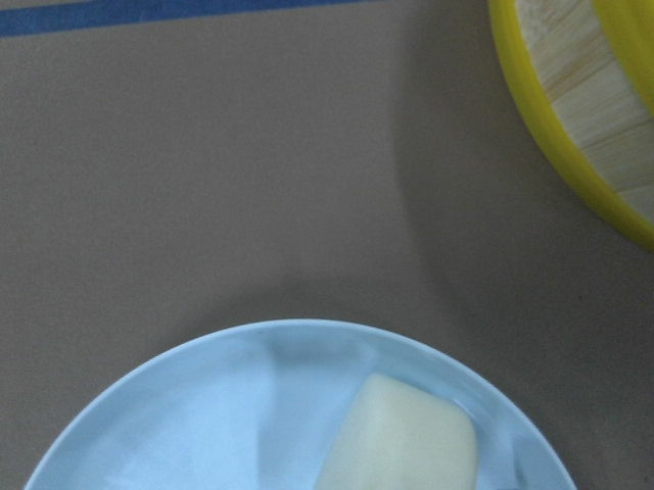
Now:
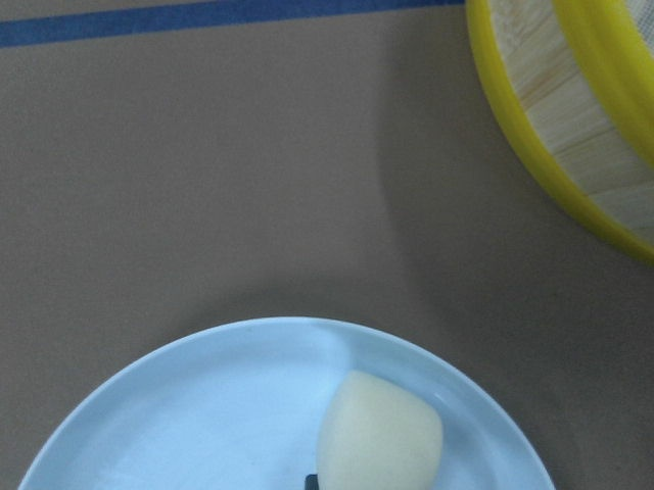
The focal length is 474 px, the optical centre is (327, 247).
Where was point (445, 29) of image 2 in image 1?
[465, 17]
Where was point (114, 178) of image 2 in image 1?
[120, 172]
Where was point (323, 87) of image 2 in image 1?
[338, 78]
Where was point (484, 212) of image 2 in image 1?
[506, 210]
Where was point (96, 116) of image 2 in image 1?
[102, 109]
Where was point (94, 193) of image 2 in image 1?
[99, 188]
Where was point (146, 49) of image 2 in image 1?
[154, 39]
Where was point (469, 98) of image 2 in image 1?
[491, 90]
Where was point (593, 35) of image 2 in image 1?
[632, 19]
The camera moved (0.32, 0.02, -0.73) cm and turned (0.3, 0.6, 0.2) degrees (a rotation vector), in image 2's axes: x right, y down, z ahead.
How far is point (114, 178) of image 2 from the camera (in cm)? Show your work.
Same point in image 1: (120, 172)
Lens distortion: small
Without the rotation = (120, 172) rotated by (-0.3, -0.6, -0.2) degrees = (114, 175)
Parallax in y = 175 - 178 = -3 px, too small to triangulate
Depth: about 17.2 cm
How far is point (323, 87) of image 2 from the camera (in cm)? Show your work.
Same point in image 1: (338, 78)
Lens distortion: small
Without the rotation = (338, 78) rotated by (-0.3, -0.6, -0.2) degrees = (332, 81)
Parallax in x = 332 - 323 = 9 px, too small to triangulate
Depth: about 17.5 cm
